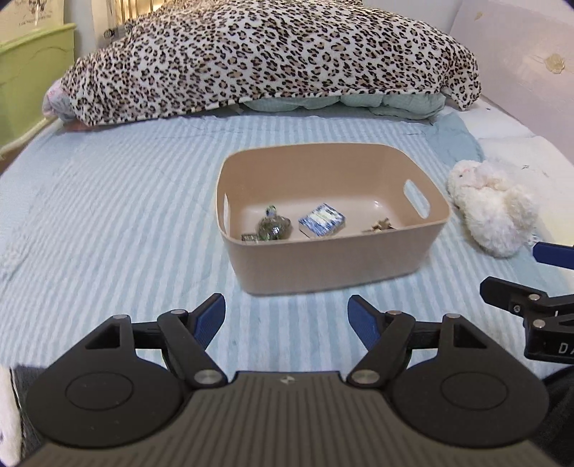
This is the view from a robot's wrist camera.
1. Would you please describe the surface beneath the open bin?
The bin is on a bed with a light blue and white striped cover.
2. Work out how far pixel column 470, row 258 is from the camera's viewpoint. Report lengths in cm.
39.3 cm
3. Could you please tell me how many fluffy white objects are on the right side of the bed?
There is one fluffy white object.
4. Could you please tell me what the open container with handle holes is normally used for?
Storing and carrying things.
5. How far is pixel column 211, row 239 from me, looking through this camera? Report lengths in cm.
40.8 cm
